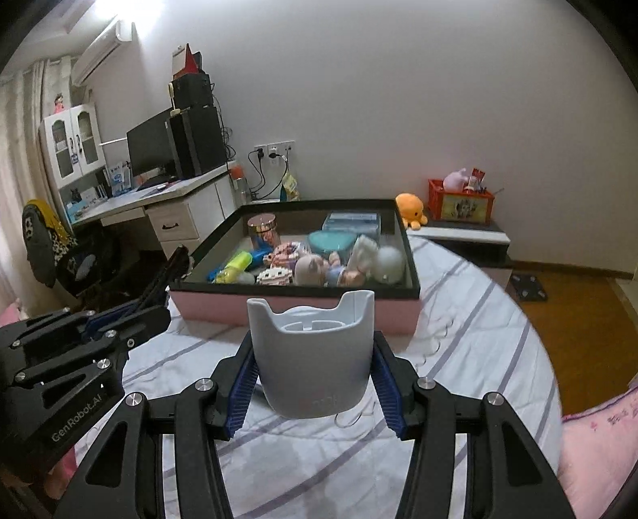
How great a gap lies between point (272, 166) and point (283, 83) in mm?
486

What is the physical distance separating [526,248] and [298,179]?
1.551 meters

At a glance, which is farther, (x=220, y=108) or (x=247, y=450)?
(x=220, y=108)

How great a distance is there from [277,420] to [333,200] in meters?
0.333

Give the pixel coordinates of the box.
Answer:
(297, 306)

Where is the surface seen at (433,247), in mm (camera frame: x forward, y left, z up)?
(349, -173, 20)

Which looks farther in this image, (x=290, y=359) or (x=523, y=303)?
(x=523, y=303)

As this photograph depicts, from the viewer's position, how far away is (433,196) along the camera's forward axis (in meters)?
1.118

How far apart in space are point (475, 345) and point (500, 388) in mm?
54

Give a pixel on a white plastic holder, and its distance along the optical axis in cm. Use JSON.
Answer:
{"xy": [314, 357], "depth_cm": 8.8}

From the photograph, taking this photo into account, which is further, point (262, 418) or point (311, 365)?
point (262, 418)

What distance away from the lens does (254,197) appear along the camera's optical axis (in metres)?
1.450

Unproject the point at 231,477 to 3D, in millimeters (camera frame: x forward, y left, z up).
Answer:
(121, 63, -158)

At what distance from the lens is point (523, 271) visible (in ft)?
4.162

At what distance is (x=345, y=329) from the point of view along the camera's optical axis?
0.293 feet

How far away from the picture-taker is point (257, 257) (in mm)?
342

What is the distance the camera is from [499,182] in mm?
1096

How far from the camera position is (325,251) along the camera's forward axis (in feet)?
1.006

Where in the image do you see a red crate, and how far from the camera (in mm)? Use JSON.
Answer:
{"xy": [460, 204], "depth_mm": 1034}

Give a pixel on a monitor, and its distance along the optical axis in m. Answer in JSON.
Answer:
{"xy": [152, 147], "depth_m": 1.211}

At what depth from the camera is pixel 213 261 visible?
34.5 cm
